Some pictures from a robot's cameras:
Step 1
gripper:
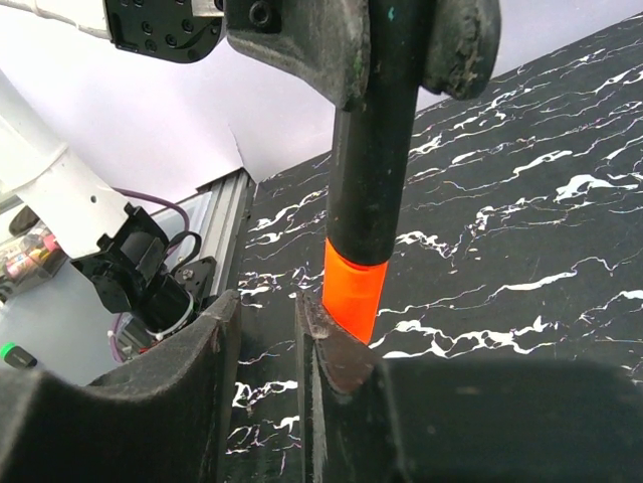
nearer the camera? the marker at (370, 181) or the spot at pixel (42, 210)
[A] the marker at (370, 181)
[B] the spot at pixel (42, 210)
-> [A] the marker at (370, 181)
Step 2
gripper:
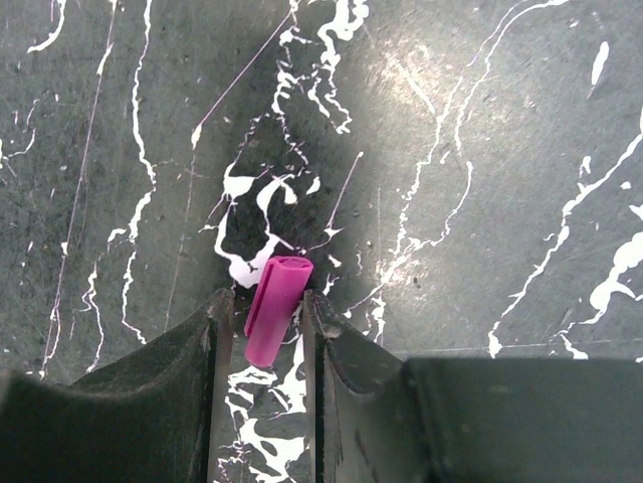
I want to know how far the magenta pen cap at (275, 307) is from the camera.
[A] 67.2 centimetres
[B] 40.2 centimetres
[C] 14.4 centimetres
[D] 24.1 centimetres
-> [C] 14.4 centimetres
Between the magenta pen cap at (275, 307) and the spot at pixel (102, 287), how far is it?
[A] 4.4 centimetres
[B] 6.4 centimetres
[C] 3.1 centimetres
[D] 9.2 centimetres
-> [B] 6.4 centimetres
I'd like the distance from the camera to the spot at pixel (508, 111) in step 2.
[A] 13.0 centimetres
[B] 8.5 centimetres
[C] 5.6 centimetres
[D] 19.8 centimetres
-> [A] 13.0 centimetres
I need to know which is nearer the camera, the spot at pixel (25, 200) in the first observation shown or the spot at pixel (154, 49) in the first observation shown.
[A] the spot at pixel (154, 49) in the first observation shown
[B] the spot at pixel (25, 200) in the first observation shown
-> [A] the spot at pixel (154, 49) in the first observation shown
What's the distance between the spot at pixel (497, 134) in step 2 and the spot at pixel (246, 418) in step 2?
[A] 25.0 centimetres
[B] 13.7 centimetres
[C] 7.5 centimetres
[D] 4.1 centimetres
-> [B] 13.7 centimetres
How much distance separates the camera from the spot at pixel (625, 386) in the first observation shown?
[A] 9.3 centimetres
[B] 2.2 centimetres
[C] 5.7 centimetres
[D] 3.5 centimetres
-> [D] 3.5 centimetres
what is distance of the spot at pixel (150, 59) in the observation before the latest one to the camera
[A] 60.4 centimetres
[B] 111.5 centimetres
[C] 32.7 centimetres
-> [A] 60.4 centimetres
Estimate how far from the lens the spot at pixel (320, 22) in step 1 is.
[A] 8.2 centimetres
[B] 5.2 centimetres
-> [A] 8.2 centimetres
